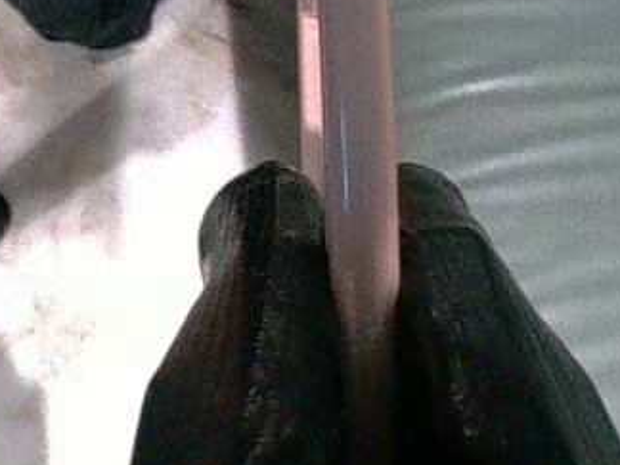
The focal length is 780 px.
* **the spot at pixel (611, 94) depth from viewpoint:** 43.6 cm
* **far object the spot at pixel (148, 194) vs the spot at pixel (599, 33):** the spot at pixel (148, 194)
* **depth at the spot at pixel (389, 131):** 7.0 cm
* **distance from camera to the spot at pixel (96, 393):** 75.0 cm
* **the spot at pixel (402, 64) depth estimate:** 43.7 cm
* **the spot at pixel (305, 278) depth:** 6.8 cm
* **dist the spot at pixel (96, 393) to the spot at pixel (389, 131):** 73.2 cm
